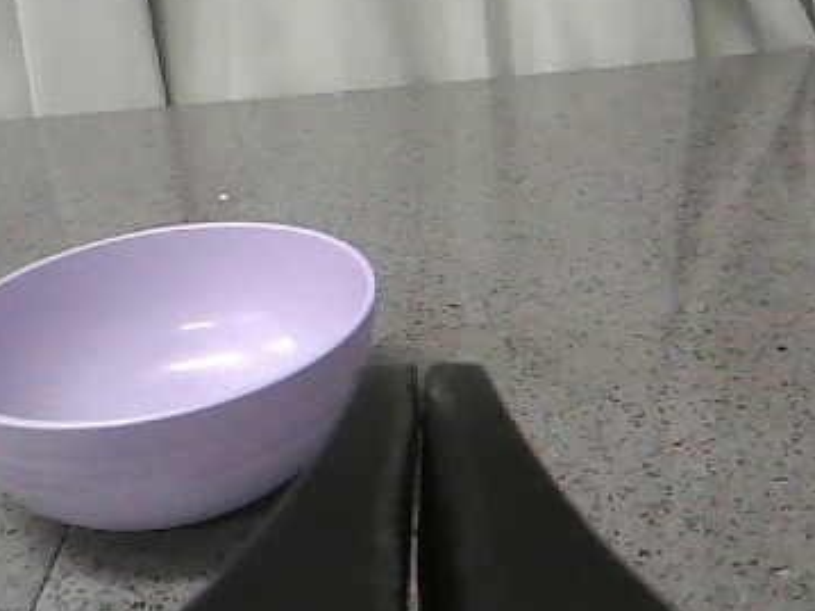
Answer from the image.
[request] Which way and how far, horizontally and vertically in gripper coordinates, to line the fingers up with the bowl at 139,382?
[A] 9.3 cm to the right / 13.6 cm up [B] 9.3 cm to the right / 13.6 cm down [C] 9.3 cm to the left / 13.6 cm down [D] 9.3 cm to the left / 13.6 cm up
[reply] [C]
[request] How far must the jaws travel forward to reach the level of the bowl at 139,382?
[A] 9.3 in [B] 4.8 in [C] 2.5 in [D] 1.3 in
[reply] [A]
